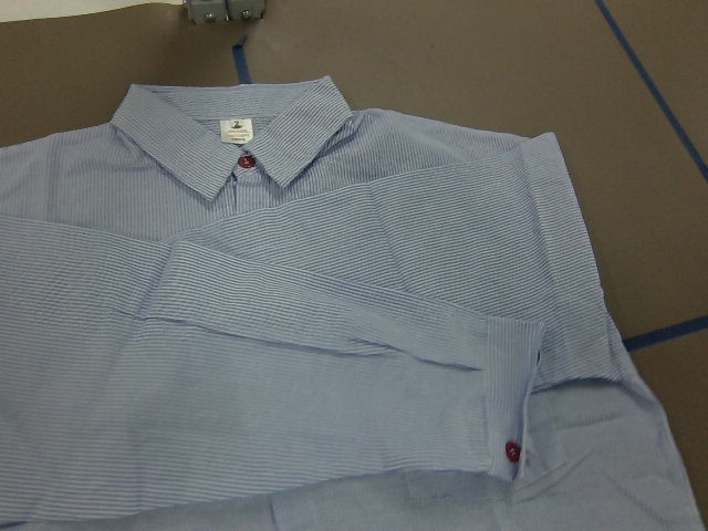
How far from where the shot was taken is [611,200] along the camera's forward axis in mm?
453

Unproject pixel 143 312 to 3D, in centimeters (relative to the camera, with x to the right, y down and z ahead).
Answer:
(-14.6, 3.0, 35.5)

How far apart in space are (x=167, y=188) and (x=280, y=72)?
5.94 inches

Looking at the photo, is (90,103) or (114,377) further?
(90,103)

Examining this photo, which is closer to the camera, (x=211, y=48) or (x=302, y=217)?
(x=302, y=217)

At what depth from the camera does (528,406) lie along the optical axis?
1.190 feet

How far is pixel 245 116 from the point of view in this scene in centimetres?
43.2

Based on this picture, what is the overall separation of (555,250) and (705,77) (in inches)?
11.85

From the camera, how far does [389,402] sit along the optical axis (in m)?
0.348

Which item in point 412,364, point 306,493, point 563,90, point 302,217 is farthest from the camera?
point 563,90

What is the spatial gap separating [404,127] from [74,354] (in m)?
0.312

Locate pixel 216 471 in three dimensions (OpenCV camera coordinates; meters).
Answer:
(-0.084, 0.124, 0.314)

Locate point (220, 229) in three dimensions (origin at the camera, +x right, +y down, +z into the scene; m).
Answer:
(-0.101, -0.029, 0.388)

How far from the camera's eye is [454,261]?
1.325ft

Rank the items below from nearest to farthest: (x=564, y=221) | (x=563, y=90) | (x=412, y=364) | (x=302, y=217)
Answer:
(x=412, y=364) < (x=302, y=217) < (x=564, y=221) < (x=563, y=90)

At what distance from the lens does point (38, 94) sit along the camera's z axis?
41.4 cm

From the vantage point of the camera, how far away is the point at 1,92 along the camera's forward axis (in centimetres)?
41.0

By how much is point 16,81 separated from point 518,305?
0.440 m

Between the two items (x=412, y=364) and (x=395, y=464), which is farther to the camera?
(x=412, y=364)

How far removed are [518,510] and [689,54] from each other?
1.674 ft

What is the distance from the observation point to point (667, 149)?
0.487 metres

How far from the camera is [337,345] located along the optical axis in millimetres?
360

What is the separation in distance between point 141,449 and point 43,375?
0.271 feet
